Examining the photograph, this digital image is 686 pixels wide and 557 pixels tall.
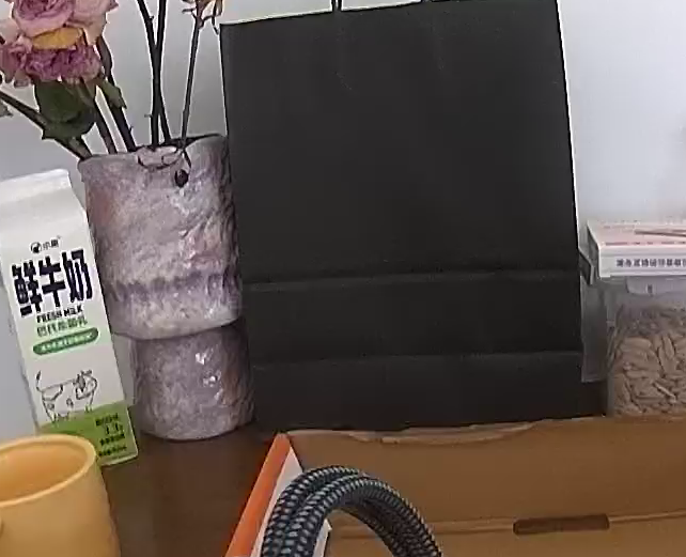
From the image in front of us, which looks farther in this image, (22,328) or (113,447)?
(113,447)

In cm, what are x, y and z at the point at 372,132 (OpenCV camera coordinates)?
(2.2, -10.7, 57.5)

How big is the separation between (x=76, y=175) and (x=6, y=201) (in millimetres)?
137

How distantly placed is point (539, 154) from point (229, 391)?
30.9 cm

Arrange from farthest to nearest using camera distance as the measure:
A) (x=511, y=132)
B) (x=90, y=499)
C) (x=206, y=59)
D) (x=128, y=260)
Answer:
(x=206, y=59)
(x=128, y=260)
(x=511, y=132)
(x=90, y=499)

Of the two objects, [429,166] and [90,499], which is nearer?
[90,499]

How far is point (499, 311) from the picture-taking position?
1.905 ft

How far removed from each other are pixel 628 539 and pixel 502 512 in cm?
7.8

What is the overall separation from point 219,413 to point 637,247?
13.88 inches

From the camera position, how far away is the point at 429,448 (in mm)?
447

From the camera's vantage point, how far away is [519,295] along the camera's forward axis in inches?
22.65

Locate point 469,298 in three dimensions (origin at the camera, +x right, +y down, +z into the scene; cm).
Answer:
(9.3, 1.4, 58.2)

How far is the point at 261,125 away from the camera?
0.58 m

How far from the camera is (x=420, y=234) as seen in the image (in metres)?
0.58

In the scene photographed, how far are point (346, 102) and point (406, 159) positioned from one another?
0.06 m

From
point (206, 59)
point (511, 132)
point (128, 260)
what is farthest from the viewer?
point (206, 59)

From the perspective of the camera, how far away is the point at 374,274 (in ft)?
1.94

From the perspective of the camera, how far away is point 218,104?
26.34 inches

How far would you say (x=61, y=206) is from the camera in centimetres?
57.5

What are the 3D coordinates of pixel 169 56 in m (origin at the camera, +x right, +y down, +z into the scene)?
(-0.147, -0.196, 0.666)

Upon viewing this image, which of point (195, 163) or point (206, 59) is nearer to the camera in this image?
point (195, 163)

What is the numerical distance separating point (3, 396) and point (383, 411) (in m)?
0.43

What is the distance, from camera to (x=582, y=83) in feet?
2.12
